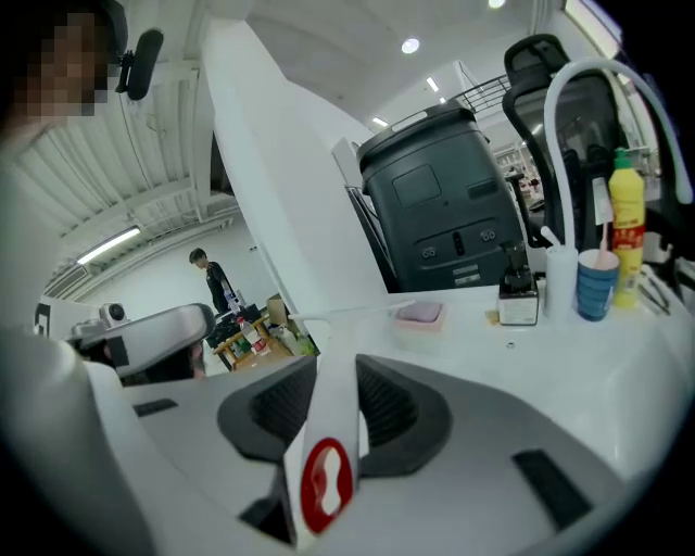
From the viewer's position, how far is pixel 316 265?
0.389 metres

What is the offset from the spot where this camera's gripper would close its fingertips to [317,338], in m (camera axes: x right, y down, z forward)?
(-0.073, 0.169, 0.453)

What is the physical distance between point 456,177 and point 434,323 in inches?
19.68

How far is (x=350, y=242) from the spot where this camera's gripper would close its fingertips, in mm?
391

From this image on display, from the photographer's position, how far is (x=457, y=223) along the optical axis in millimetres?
493

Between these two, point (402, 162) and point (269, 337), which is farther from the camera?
point (269, 337)

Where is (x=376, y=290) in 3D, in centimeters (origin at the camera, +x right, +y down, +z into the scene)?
(11.5, 4.6, 51.3)

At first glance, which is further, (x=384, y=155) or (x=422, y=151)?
(x=384, y=155)

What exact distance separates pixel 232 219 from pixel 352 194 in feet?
10.971

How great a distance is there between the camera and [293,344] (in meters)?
1.280

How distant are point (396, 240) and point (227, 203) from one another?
10.979ft

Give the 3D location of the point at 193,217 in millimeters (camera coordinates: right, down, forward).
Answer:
(-2836, -1134, 2453)

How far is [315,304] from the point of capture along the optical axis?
1.408 ft

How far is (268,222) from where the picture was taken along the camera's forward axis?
16.42 inches

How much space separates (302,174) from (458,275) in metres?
0.637

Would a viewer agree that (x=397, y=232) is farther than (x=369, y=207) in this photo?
No

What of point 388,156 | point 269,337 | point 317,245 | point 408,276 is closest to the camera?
point 317,245

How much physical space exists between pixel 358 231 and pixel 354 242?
4.4 cm

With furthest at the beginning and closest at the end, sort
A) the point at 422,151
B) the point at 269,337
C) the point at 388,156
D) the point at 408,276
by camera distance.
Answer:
the point at 269,337 → the point at 408,276 → the point at 388,156 → the point at 422,151

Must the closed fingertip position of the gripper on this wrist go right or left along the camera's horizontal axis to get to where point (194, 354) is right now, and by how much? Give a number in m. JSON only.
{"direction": "left", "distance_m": 0.104}

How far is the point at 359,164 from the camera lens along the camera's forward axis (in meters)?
0.579

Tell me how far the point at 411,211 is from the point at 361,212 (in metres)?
0.468

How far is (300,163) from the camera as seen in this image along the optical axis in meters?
0.388

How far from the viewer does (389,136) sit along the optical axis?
0.446 m

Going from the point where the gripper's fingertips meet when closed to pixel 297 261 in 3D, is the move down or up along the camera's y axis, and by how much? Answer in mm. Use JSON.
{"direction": "up", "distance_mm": 90}

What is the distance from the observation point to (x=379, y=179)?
1.914 ft

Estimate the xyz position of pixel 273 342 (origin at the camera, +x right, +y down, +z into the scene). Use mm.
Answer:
(-384, 383, 866)
